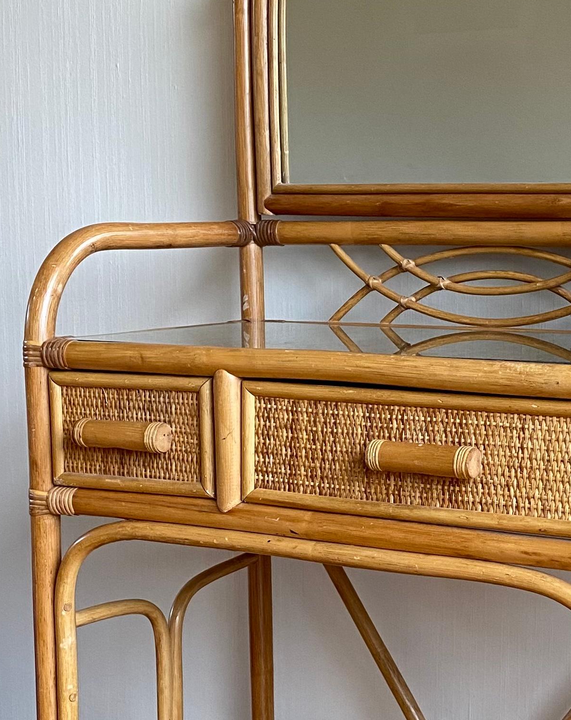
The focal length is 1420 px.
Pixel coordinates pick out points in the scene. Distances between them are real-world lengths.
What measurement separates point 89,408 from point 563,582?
1.88ft

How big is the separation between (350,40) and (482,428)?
2.31ft

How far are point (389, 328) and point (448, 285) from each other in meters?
0.11

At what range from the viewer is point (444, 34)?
5.78ft

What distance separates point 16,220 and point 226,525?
0.93 m

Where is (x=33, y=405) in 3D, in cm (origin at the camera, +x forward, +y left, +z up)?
(160, 28, -5)

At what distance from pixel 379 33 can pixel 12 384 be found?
86cm

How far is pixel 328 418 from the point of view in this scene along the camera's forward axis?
1.41 metres

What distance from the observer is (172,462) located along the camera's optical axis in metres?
1.52

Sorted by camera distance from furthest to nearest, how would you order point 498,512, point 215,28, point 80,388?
point 215,28
point 80,388
point 498,512

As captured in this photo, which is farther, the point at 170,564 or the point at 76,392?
the point at 170,564

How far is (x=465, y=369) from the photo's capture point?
1314 mm

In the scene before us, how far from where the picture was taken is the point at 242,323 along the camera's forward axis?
184 centimetres

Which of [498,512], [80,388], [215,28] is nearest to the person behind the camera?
[498,512]

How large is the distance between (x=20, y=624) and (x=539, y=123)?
3.96 feet

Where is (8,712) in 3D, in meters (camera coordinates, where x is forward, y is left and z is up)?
(2.37, 0.45, -0.58)

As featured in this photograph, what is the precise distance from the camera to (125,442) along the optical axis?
152cm

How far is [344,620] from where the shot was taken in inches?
78.5

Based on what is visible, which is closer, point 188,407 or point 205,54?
point 188,407

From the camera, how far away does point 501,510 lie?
130 cm

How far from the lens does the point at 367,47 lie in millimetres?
1812

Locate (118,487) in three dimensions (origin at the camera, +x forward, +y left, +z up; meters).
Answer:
(1.56, 0.18, -0.14)

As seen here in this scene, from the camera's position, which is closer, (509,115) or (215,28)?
(509,115)
